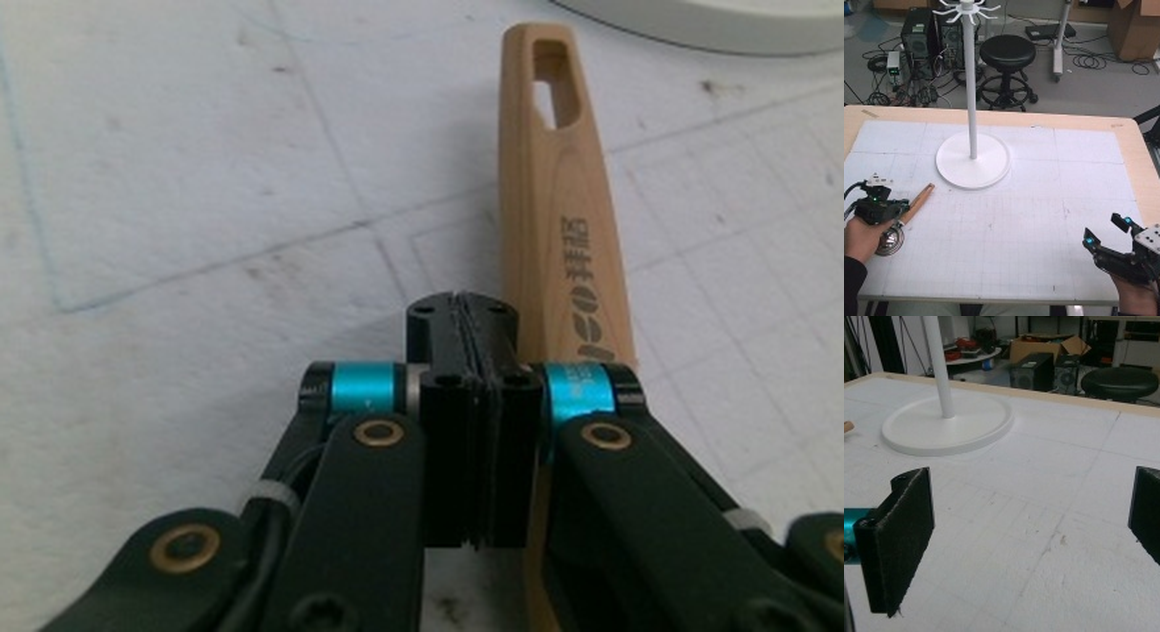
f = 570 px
nearer of pixel (45, 446) and pixel (383, 501) = pixel (383, 501)
nearer of the handle at (568, 225) and pixel (766, 114) = handle at (568, 225)
pixel (586, 374) distance from viewpoint (m) = 0.079
pixel (101, 51) distance to camera (m) = 0.134
